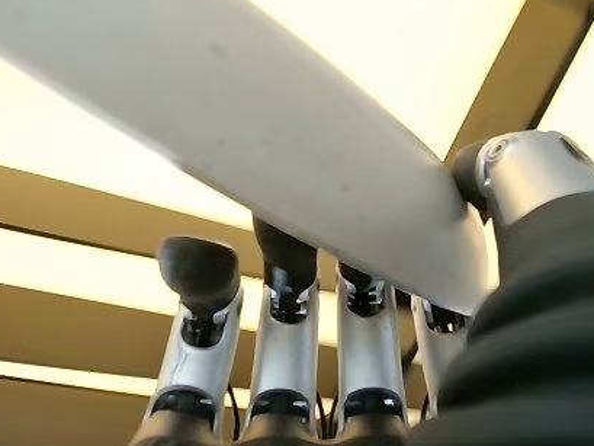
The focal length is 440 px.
Comparing the point at (356, 28) with the plate at (204, 70), the nearer to the camera is the plate at (204, 70).
distance from the plate at (204, 70) to the point at (57, 192) is roughly 0.453 m
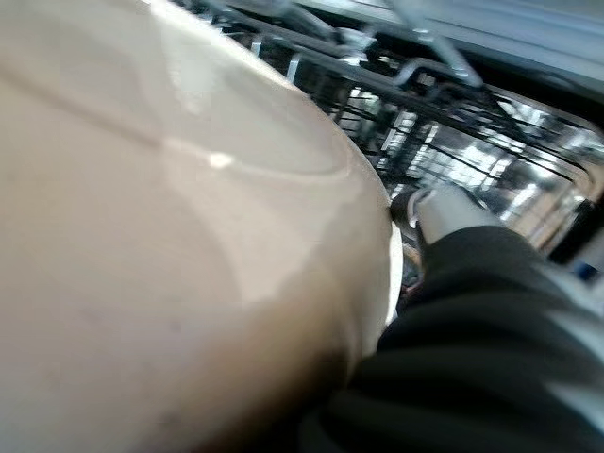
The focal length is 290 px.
Comparing the point at (543, 387) with the point at (278, 325), the nearer to the camera is the point at (543, 387).
distance from the point at (263, 275) to the point at (543, 387) is roughly 0.047 m
